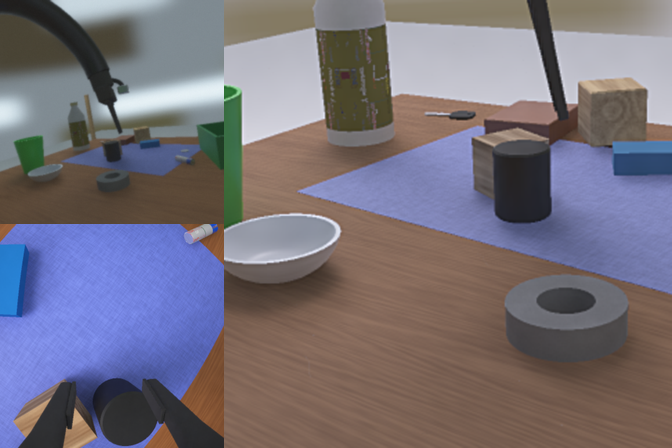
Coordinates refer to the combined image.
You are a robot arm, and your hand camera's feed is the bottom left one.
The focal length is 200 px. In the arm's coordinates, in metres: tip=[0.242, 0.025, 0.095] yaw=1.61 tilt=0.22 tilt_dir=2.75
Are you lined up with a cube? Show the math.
Cube: at (79, 426)
Spot straight below the gripper: (94, 368)
Error right in the image ≈ -0.016 m
Error up in the image ≈ -0.034 m
Image right, in the arm's axes = (cos(yaw), sin(yaw)) = (cos(1.61), sin(1.61)) = (-0.039, 0.999)
Image up, in the arm's axes = (-sin(yaw), cos(yaw)) = (-0.999, -0.039)
Move = error right · image right + error up · image up = -0.016 · (-0.039, 0.999) + (-0.034) · (-0.999, -0.039) = (0.035, -0.015) m
Target = tip + move = (0.242, 0.025) + (0.035, -0.015) = (0.277, 0.010) m
Length of the move = √(0.035² + (-0.015)²) = 0.038 m
Lined up (within 0.02 m)? 0.038 ≥ 0.02, so no
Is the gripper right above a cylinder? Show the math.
Cylinder: at (123, 412)
Spot straight below the gripper: (94, 368)
Error right in the image ≈ 0.013 m
Error up in the image ≈ -0.024 m
Image right, in the arm's axes = (cos(yaw), sin(yaw)) = (cos(1.61), sin(1.61)) = (-0.039, 0.999)
Image up, in the arm's axes = (-sin(yaw), cos(yaw)) = (-0.999, -0.039)
Move = error right · image right + error up · image up = 0.013 · (-0.039, 0.999) + (-0.024) · (-0.999, -0.039) = (0.023, 0.014) m
Target = tip + move = (0.242, 0.025) + (0.023, 0.014) = (0.265, 0.039) m
Length of the move = √(0.023² + 0.014²) = 0.027 m
Lined up (within 0.02 m)? 0.027 ≥ 0.02, so no
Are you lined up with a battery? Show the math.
Battery: at (199, 233)
Spot straight below the gripper: (94, 368)
Error right in the image ≈ 0.118 m
Error up in the image ≈ 0.137 m
Image right, in the arm's axes = (cos(yaw), sin(yaw)) = (cos(1.61), sin(1.61)) = (-0.039, 0.999)
Image up, in the arm's axes = (-sin(yaw), cos(yaw)) = (-0.999, -0.039)
Move = error right · image right + error up · image up = 0.118 · (-0.039, 0.999) + 0.137 · (-0.999, -0.039) = (-0.141, 0.113) m
Target = tip + move = (0.242, 0.025) + (-0.141, 0.113) = (0.101, 0.138) m
Length of the move = √((-0.141)² + 0.113²) = 0.181 m
Lined up (within 0.02 m)? 0.181 ≥ 0.02, so no
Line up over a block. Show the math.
Block: at (4, 280)
Spot straight below the gripper: (94, 368)
Error right in the image ≈ -0.075 m
Error up in the image ≈ 0.077 m
Image right, in the arm's axes = (cos(yaw), sin(yaw)) = (cos(1.61), sin(1.61)) = (-0.039, 0.999)
Image up, in the arm's axes = (-sin(yaw), cos(yaw)) = (-0.999, -0.039)
Move = error right · image right + error up · image up = -0.075 · (-0.039, 0.999) + 0.077 · (-0.999, -0.039) = (-0.074, -0.078) m
Target = tip + move = (0.242, 0.025) + (-0.074, -0.078) = (0.168, -0.053) m
Length of the move = √((-0.074)² + (-0.078)²) = 0.108 m
Lined up to begin with (within 0.02 m)? 0.108 ≥ 0.02, so no
